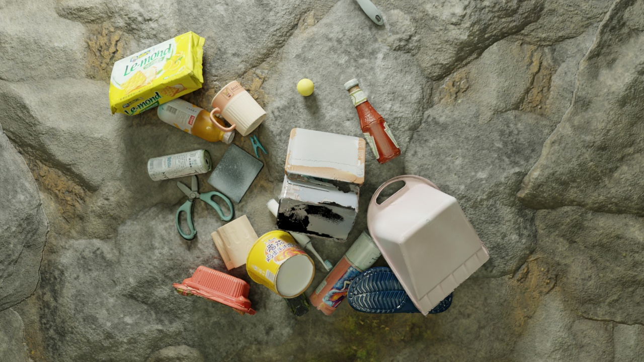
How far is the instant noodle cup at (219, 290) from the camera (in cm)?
110.7
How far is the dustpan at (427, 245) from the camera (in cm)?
106.4
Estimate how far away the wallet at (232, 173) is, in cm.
114.1
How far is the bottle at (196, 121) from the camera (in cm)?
111.5
